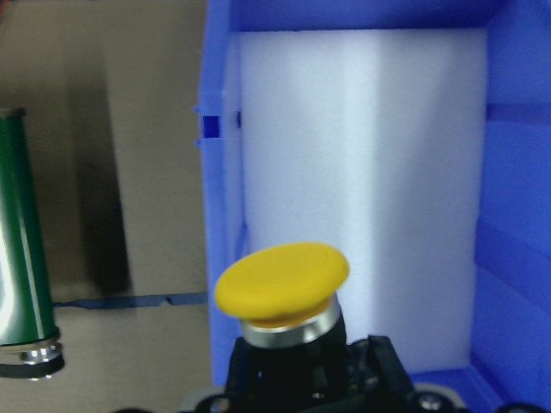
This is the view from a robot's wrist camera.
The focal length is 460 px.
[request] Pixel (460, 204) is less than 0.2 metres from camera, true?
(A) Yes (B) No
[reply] (B)
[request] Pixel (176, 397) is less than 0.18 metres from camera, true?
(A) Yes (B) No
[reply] (B)
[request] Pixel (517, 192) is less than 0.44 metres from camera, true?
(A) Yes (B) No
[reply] (A)
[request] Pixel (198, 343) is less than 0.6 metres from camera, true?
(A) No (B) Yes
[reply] (B)
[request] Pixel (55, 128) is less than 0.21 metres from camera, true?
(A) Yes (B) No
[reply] (B)
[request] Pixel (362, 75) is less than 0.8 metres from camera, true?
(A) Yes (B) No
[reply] (A)
